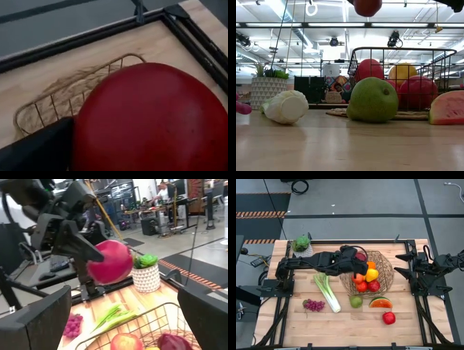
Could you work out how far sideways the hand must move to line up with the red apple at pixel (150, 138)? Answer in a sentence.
The sideways correction needed to align the end effector with the red apple at pixel (150, 138) is 5 mm left.

